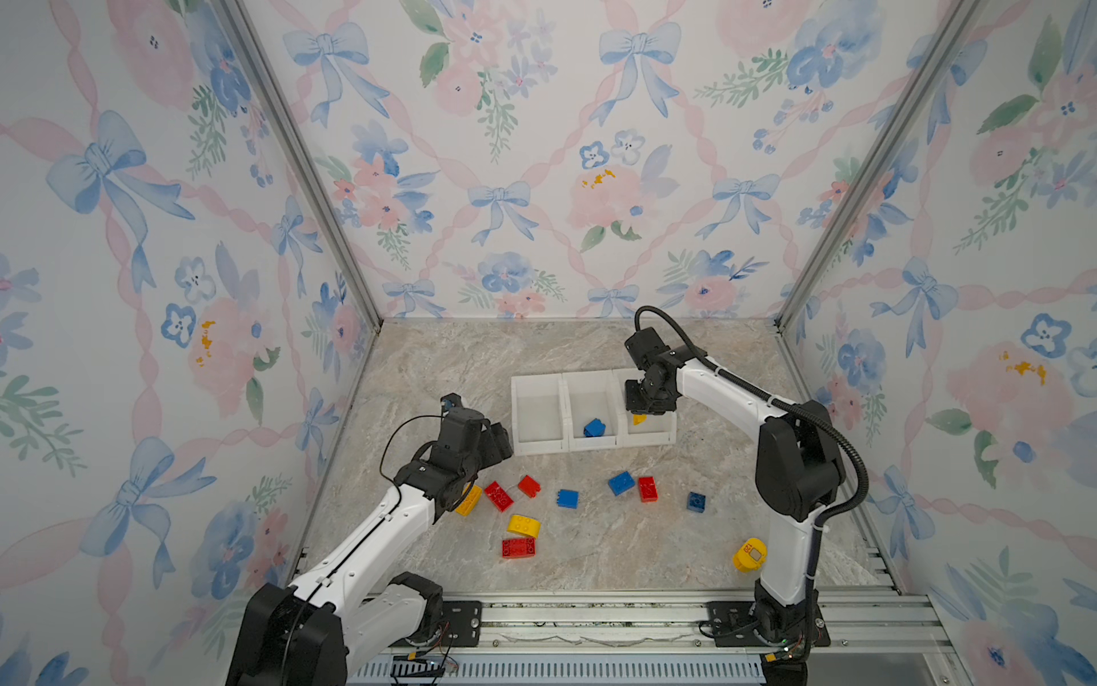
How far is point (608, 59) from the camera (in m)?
0.786
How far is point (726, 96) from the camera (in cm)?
82.5
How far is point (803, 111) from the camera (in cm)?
84.7
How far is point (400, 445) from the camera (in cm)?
97.8
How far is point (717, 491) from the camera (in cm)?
91.5
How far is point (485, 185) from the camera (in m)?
0.964
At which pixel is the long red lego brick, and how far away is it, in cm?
(500, 497), 88.9 cm
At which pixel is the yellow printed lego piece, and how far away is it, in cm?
(750, 557), 80.1 cm
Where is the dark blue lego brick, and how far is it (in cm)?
(696, 502), 88.2 cm
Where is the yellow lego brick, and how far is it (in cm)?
(531, 526), 85.3 cm
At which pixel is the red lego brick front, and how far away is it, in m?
(510, 547), 0.829 m
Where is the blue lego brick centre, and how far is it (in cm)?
(565, 498), 90.7 cm
